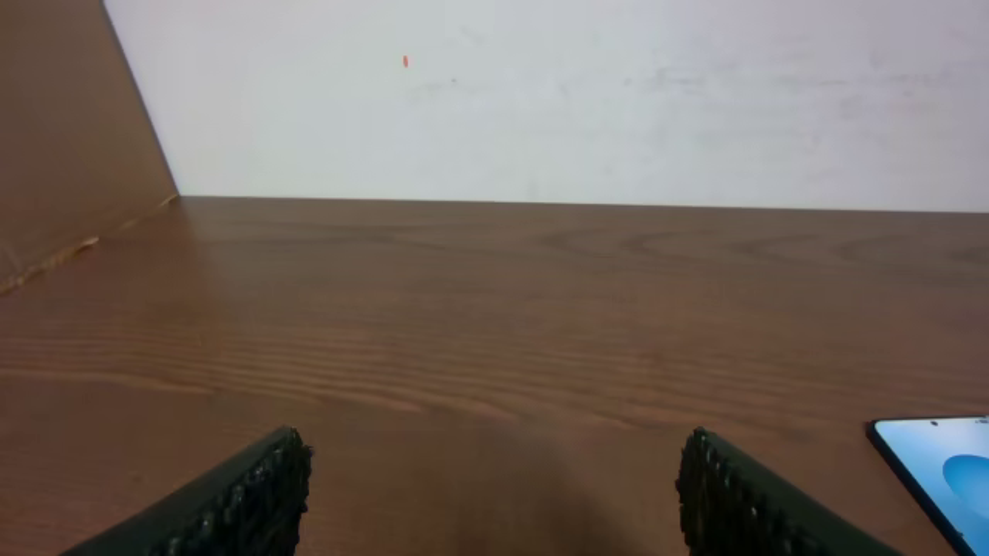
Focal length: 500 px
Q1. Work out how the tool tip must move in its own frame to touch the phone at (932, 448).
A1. 24.5 centimeters right / 13.7 centimeters down / 13.9 centimeters forward

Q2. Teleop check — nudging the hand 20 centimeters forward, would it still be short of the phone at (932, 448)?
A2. nope

